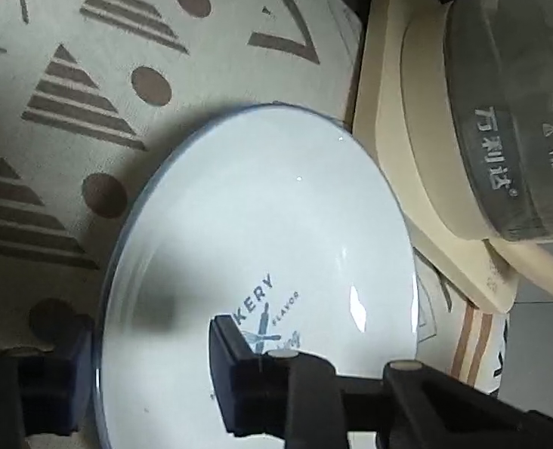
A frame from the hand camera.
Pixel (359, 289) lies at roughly 25 cm from the camera.
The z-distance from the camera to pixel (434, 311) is 34 cm.
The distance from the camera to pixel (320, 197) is 23 cm.
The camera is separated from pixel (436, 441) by 8 cm.
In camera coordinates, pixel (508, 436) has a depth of 7 cm.
